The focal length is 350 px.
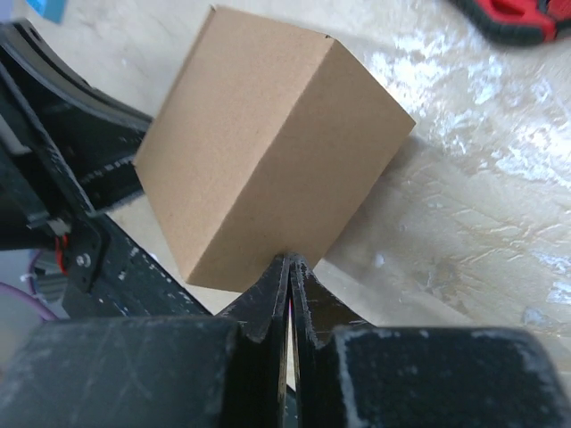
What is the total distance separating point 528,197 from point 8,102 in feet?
0.789

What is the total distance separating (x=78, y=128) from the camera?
0.188m

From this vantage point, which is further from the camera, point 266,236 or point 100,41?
point 100,41

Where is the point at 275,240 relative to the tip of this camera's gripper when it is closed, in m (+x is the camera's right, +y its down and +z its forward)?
(-0.006, -0.009, -0.003)

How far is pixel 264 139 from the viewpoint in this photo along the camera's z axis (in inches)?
4.81

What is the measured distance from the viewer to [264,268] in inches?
6.00

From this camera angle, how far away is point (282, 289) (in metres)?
0.102

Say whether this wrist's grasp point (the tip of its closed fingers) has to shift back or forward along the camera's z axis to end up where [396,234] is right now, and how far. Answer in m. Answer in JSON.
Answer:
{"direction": "forward", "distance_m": 0.042}

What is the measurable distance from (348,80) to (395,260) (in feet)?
0.351

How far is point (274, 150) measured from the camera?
0.122 m

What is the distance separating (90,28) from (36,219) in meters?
0.274

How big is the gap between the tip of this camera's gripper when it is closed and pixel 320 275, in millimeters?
73

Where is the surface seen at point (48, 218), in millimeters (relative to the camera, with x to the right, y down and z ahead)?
(-129, 0, 184)

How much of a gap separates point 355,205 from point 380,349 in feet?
0.448

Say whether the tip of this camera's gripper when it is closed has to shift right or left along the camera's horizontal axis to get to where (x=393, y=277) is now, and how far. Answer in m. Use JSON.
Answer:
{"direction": "right", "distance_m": 0.057}

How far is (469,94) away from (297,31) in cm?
9.6

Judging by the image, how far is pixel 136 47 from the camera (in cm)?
31.4

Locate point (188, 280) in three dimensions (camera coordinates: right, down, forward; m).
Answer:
(-0.039, 0.023, 0.133)

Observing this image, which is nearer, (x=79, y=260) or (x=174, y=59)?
(x=174, y=59)

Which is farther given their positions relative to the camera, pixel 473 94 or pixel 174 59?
pixel 174 59

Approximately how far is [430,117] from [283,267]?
0.383 ft

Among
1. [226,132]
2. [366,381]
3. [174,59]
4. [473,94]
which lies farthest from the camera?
[174,59]

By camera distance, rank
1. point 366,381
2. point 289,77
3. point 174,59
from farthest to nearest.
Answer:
point 174,59, point 289,77, point 366,381

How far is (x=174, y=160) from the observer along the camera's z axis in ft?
0.550

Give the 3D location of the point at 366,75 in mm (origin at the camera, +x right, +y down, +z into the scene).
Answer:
(26, -51, 123)

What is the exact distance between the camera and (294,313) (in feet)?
0.284

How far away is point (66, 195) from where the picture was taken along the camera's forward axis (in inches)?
7.67
